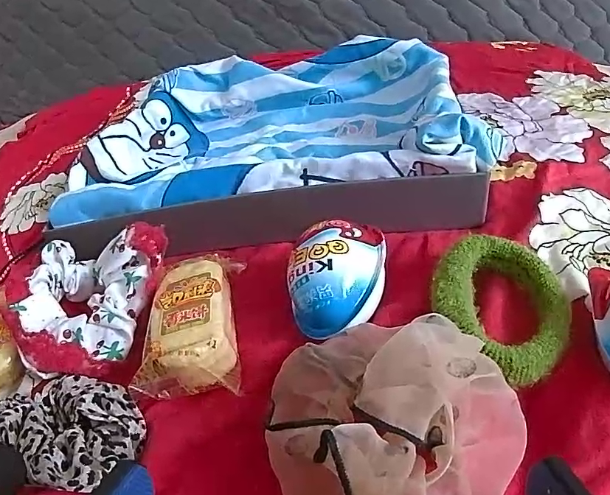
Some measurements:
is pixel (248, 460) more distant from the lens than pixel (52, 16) no
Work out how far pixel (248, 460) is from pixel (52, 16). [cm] 79.0
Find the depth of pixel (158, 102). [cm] 42.3
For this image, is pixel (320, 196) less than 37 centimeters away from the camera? yes
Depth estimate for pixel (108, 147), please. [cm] 34.9
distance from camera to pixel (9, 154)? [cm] 48.0
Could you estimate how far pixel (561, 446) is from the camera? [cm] 14.6
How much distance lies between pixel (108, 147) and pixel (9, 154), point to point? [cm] 25.1
